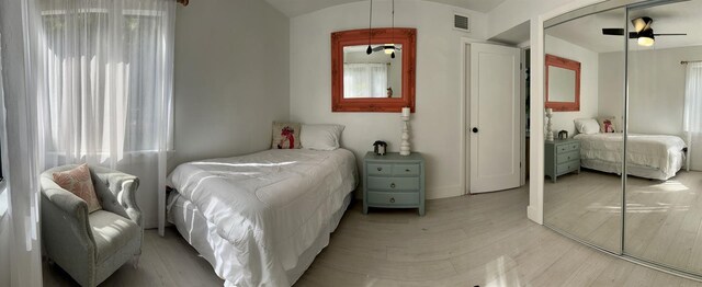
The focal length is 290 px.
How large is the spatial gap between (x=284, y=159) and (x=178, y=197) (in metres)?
0.92

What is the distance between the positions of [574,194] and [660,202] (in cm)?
53

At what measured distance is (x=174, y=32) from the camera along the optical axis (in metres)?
2.53

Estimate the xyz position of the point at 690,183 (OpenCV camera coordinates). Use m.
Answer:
(2.31, 0.27, 1.99)

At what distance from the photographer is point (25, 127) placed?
1.16m

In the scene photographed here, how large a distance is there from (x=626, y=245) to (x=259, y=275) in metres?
2.60

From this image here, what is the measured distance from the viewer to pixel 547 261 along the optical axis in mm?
2092

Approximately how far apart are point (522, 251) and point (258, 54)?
3.16m

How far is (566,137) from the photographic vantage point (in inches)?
103

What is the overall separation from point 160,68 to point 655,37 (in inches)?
149

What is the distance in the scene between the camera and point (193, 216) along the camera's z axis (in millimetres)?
2139

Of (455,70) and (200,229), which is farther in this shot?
(455,70)

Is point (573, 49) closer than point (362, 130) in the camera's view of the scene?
Yes

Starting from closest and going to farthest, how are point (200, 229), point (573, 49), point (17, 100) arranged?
point (17, 100) → point (200, 229) → point (573, 49)

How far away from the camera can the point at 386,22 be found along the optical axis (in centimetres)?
352

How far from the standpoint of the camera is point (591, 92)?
241 cm

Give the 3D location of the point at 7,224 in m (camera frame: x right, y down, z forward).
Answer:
(-1.39, 0.33, 1.18)

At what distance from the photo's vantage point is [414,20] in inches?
138

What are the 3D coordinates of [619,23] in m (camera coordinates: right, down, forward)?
(1.97, -0.88, 2.14)

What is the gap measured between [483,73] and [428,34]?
863 mm

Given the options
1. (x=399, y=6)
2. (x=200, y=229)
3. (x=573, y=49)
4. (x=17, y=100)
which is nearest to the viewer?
(x=17, y=100)

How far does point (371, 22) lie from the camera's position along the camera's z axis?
3537 millimetres

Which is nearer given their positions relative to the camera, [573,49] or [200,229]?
[200,229]
